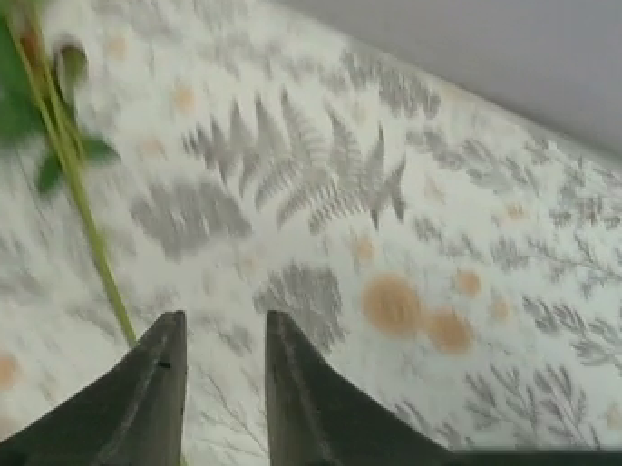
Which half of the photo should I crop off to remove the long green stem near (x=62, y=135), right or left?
left
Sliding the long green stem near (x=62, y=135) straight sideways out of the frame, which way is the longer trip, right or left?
right
